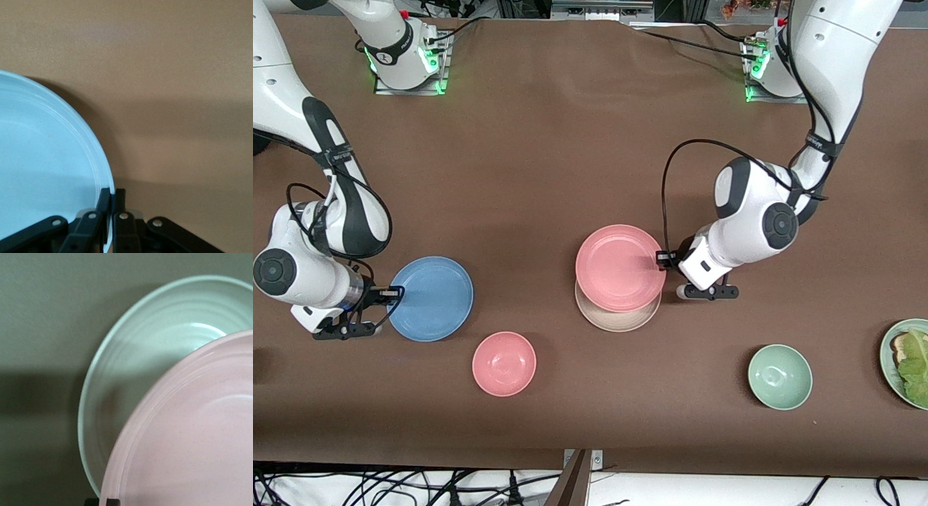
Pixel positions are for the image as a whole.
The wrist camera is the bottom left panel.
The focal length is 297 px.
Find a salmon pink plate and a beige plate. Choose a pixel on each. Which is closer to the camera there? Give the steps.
Salmon pink plate: at (241, 462), depth ≈ 17.9 cm
Beige plate: at (156, 347), depth ≈ 21.6 cm
Depths: 17.9 < 21.6
Closer to the camera: salmon pink plate
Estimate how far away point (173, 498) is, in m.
0.17
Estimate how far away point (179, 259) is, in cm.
21.7
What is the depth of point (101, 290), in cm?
20.1
